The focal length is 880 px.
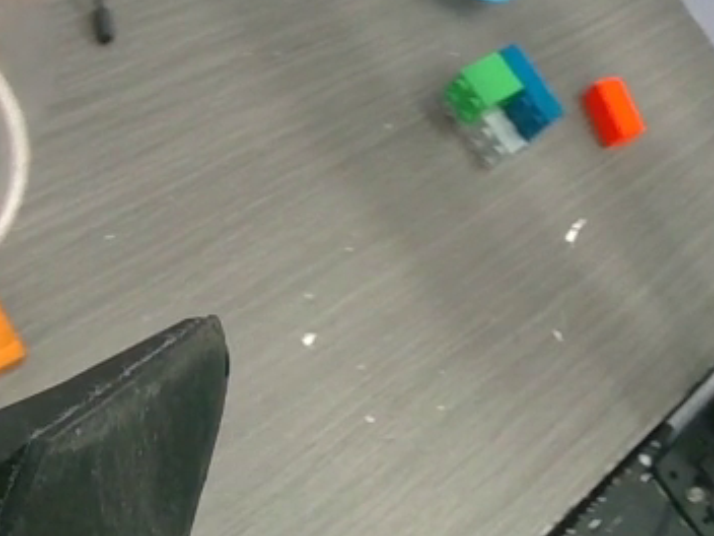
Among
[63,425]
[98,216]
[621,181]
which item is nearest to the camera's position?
[63,425]

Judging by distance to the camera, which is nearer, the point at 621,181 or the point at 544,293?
the point at 544,293

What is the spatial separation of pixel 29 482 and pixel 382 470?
46.8cm

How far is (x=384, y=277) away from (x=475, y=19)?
0.247 meters

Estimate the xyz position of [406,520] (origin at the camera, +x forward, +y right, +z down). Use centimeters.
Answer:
(54.2, 3.2, 15.3)

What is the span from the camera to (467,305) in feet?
1.992

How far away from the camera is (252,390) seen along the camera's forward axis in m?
0.537

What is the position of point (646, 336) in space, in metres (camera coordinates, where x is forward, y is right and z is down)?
(0.654, 0.223, 0.053)

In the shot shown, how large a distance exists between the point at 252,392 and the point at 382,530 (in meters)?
0.113

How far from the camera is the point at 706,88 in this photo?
0.777m

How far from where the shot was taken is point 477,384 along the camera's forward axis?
1.937 ft

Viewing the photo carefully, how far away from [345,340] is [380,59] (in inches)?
8.61

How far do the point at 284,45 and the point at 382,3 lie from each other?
96 mm

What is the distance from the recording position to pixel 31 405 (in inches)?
4.39

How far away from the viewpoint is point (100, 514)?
0.355 ft

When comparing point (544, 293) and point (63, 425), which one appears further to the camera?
point (544, 293)

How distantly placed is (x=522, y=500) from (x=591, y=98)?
0.330 meters

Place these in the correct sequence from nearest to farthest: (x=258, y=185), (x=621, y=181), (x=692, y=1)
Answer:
(x=258, y=185)
(x=621, y=181)
(x=692, y=1)

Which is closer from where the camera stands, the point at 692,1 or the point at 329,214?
the point at 329,214

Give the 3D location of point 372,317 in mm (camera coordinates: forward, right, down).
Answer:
(580, 12, 32)

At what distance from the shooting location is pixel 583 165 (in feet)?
2.259

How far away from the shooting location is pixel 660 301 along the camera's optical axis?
2.200 feet

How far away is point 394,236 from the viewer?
0.606 m
